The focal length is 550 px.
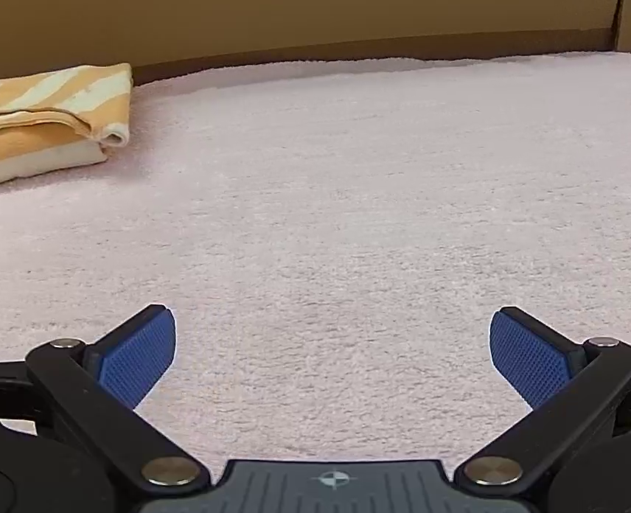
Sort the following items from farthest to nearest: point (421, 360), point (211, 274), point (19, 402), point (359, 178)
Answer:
point (359, 178) → point (211, 274) → point (421, 360) → point (19, 402)

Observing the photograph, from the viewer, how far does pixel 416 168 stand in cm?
30.3

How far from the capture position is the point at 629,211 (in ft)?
0.815

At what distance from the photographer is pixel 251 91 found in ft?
1.333

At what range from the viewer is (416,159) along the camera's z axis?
311 millimetres

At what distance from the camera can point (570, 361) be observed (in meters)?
0.092

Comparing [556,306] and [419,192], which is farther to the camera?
[419,192]

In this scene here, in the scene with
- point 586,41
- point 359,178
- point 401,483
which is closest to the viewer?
point 401,483

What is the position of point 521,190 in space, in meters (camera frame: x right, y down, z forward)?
(0.108, -0.033, 0.275)

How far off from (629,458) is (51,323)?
244 millimetres

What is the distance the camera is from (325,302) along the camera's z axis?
0.764ft

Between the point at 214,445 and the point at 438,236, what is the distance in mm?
140

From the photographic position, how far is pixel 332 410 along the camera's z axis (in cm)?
19.1

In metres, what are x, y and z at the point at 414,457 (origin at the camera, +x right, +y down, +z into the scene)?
(0.032, 0.067, 0.171)

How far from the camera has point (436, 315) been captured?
219mm

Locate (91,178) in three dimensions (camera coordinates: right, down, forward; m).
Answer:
(-0.148, -0.048, 0.340)

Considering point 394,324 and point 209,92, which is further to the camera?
point 209,92

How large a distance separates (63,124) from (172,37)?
14.4 centimetres

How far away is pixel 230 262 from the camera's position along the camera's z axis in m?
0.261

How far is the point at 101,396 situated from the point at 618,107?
0.372 meters

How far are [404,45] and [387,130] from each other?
13.9 cm

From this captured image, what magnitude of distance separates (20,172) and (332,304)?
25.3 centimetres

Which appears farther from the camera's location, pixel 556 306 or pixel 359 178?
pixel 359 178
